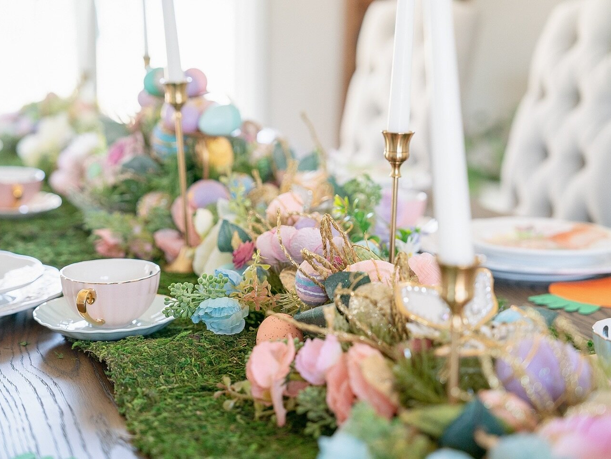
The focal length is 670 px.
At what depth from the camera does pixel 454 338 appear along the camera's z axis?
1.31ft

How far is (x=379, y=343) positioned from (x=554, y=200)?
1.43 m

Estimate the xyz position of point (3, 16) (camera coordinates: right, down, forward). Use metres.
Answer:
(-1.83, -1.29, 4.03)

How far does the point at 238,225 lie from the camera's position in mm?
834

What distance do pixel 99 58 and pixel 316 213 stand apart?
379 centimetres

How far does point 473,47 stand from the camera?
2282 millimetres

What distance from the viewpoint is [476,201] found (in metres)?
1.73

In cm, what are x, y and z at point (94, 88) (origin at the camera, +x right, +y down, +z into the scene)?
(-109, -72, 343)

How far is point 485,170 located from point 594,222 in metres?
1.75

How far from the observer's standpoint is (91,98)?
2.12 metres

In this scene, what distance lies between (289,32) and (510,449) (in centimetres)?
368

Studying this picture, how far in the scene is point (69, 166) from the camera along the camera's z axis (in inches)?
58.0

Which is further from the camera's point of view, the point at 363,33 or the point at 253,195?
the point at 363,33

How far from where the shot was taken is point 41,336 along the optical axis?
714mm

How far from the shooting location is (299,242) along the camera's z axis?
68cm

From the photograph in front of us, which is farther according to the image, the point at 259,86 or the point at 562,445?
the point at 259,86

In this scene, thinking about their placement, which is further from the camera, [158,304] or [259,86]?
[259,86]

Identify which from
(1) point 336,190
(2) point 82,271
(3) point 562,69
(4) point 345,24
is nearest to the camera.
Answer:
(2) point 82,271

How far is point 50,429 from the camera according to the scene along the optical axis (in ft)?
1.69

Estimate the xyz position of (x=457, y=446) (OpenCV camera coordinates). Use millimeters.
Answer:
(86, 123, 383)

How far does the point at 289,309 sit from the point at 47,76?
3975mm

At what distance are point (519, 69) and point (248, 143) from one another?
2302 millimetres

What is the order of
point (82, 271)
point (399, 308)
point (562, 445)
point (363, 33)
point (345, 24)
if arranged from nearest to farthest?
point (562, 445)
point (399, 308)
point (82, 271)
point (363, 33)
point (345, 24)
